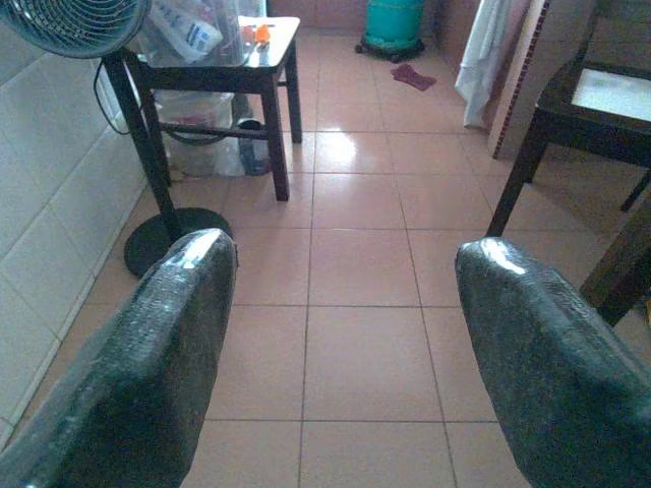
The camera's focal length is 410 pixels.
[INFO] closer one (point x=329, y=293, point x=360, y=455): Point x=360, y=455
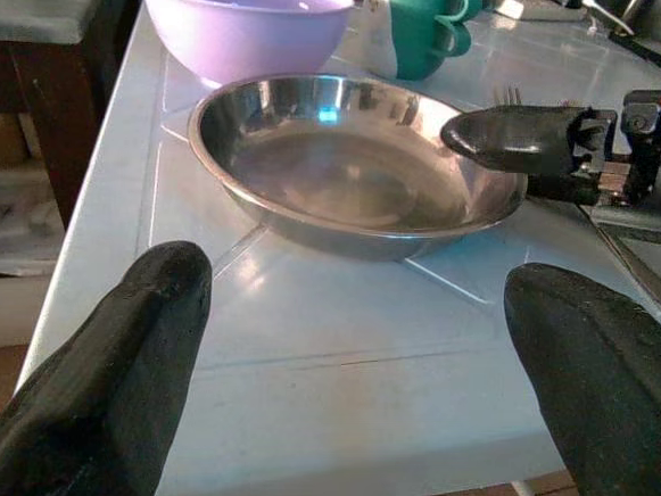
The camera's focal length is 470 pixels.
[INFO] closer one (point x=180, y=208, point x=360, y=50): Point x=180, y=208
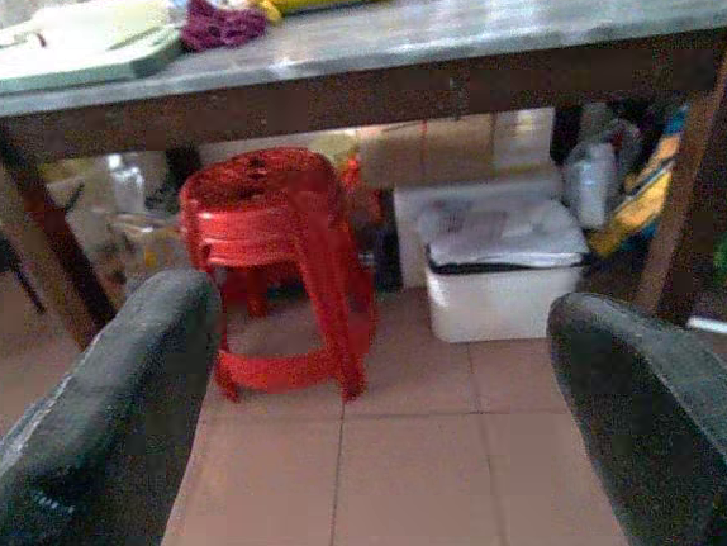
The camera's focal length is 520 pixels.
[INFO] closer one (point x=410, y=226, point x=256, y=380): Point x=256, y=380
